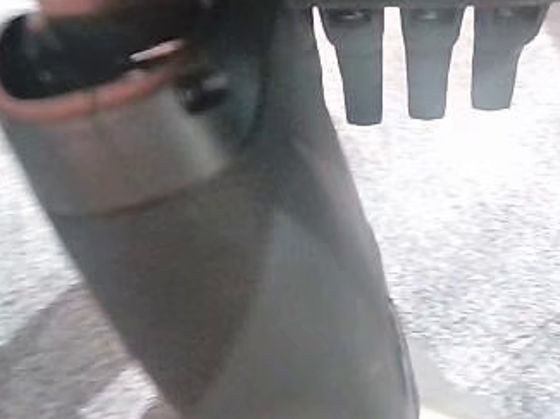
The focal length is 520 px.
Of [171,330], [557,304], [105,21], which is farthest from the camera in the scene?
[557,304]

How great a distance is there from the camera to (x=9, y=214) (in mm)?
540

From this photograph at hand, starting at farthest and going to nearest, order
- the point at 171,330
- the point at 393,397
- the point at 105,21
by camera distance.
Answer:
the point at 393,397, the point at 171,330, the point at 105,21

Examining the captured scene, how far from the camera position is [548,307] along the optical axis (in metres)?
0.535

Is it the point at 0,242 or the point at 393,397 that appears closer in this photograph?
the point at 393,397

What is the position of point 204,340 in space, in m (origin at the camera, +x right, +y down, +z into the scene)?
(-0.011, 0.020, 0.089)

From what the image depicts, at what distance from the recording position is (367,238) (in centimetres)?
9.8

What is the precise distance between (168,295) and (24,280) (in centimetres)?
50.2

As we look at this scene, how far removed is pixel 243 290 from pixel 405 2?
5.1cm

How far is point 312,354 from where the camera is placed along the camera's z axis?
95mm

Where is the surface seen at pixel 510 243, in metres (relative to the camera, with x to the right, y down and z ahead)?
(0.249, 0.039, 0.537)

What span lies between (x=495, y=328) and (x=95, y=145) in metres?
0.545

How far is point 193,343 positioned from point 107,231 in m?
0.024

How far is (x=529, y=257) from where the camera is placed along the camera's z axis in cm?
53.7

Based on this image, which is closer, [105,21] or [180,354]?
[105,21]

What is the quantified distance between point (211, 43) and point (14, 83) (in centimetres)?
2.5

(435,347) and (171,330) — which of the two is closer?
(171,330)

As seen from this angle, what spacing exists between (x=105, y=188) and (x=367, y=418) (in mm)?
83

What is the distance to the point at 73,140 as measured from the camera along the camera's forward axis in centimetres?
6.9

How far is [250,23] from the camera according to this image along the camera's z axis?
0.069 meters

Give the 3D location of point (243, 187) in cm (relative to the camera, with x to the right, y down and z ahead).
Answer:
(-0.5, -0.3, 7.6)

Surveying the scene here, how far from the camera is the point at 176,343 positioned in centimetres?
8.9

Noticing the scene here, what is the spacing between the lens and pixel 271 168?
76 mm
